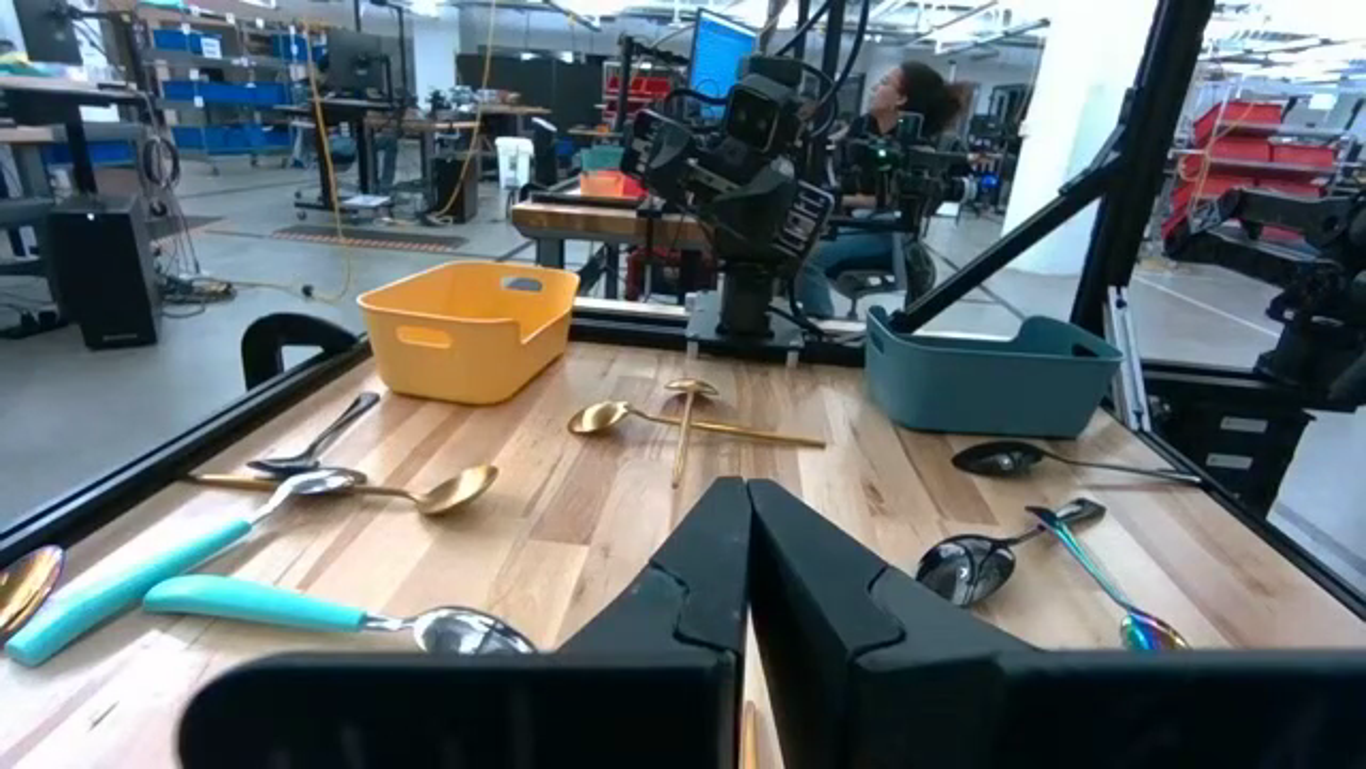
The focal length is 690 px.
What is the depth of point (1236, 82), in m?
4.529
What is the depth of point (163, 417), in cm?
237.9
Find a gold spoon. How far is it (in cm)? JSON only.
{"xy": [462, 490], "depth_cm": 43.3}
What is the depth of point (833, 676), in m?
0.064
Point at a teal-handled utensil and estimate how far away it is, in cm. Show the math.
Location: (453, 629)
Edge pixels: (149, 591), (528, 640)
Size in the image = √((528 - 149)² + (640 - 591)²) = 382 px
True size ≈ 18.7 cm
Distance from the camera = focal length · true size / size in the image = 690 · 18.7 / 382 = 33.8 cm
